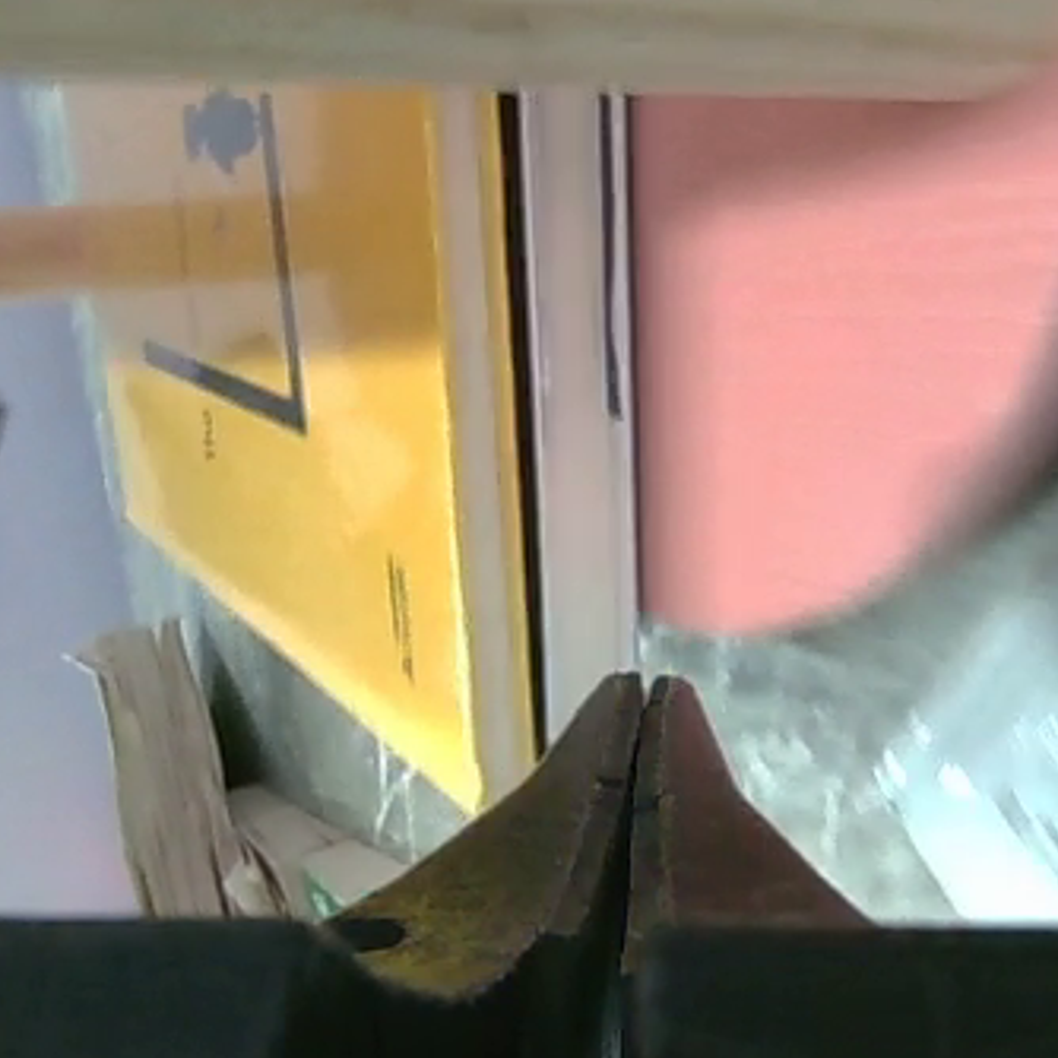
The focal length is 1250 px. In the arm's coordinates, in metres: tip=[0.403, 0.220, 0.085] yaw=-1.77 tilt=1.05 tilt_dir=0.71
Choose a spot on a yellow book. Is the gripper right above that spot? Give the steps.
Yellow book: pixel (318, 384)
Going straight down, the gripper lands at: (898, 634)
Error right in the image ≈ -0.087 m
Error up in the image ≈ 0.027 m
Image right, in the arm's axes = (cos(yaw), sin(yaw)) = (cos(-1.77), sin(-1.77)) = (-0.198, -0.980)
Image up, in the arm's axes = (-sin(yaw), cos(yaw)) = (0.980, -0.198)
Move = error right × image right + error up × image up = -0.087 × (-0.198, -0.980) + 0.027 × (0.980, -0.198) = (0.044, 0.080) m
Goal = tip + move = (0.403, 0.220) + (0.044, 0.080) = (0.447, 0.300) m
Length of the move = √(0.044² + 0.080²) = 0.091 m
Lined up (within 0.02 m)? 0.091 ≥ 0.02, so no
